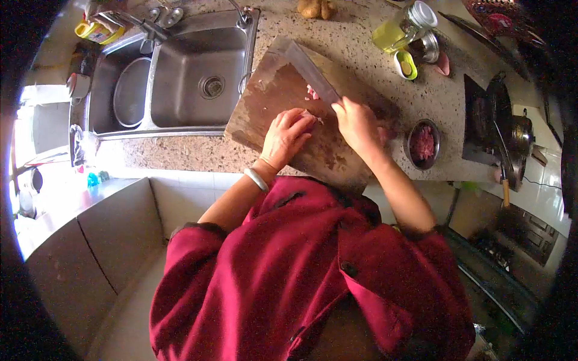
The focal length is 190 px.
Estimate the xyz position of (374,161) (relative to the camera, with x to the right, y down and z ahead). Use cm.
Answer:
(13.4, -1.6, 28.4)

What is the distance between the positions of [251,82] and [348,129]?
0.811 feet

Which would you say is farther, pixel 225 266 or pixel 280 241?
pixel 280 241

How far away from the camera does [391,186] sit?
28.5cm

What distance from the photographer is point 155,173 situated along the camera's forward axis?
3.498 feet

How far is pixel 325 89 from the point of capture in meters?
0.41

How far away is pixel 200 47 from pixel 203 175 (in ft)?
2.79

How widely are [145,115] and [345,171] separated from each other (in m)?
0.61

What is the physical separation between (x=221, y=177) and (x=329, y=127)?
3.146 ft

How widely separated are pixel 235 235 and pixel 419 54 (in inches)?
27.81

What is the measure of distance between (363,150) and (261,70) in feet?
0.94

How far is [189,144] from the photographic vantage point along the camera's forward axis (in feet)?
1.44

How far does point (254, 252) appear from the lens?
7.56 inches

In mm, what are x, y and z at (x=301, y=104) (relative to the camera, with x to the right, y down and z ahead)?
(20, -157, 412)

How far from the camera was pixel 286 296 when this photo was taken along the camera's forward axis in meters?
0.14

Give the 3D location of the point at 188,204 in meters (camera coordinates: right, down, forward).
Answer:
(-0.788, 0.248, 1.216)

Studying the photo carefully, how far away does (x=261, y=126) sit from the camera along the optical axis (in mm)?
415

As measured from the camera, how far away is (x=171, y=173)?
1.10 m

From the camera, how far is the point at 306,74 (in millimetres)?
391
